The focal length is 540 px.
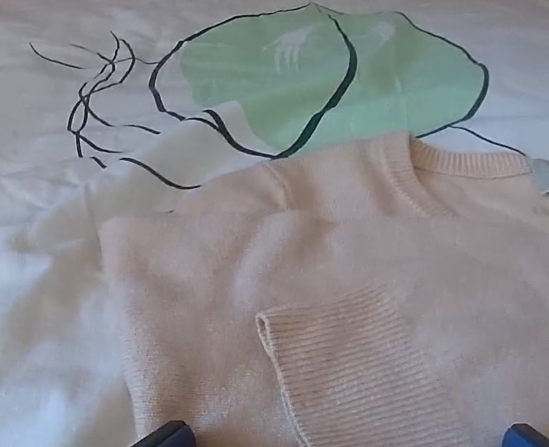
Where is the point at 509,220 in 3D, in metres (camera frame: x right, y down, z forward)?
(0.105, -0.003, 0.226)

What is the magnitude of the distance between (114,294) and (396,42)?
11.72 inches

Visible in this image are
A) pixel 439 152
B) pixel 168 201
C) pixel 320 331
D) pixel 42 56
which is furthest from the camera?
pixel 42 56

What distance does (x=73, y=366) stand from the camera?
0.494 ft

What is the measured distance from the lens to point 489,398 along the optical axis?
0.15 metres

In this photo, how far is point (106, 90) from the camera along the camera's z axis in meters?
0.31

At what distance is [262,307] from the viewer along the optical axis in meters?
0.17

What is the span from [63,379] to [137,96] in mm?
199

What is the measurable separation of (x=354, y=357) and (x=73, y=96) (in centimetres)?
23.5

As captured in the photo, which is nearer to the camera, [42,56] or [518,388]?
[518,388]

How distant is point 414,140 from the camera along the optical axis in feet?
0.85

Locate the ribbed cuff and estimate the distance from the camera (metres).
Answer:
[378, 404], 0.145 metres

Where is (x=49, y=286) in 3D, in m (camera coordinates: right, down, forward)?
(-0.078, 0.019, 0.174)

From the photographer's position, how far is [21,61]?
0.34 metres

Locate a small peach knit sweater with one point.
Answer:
[536,295]

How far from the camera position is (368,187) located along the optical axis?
230 mm

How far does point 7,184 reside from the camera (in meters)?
0.22

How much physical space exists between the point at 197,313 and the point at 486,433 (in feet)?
0.31

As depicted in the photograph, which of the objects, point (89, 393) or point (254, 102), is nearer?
point (89, 393)
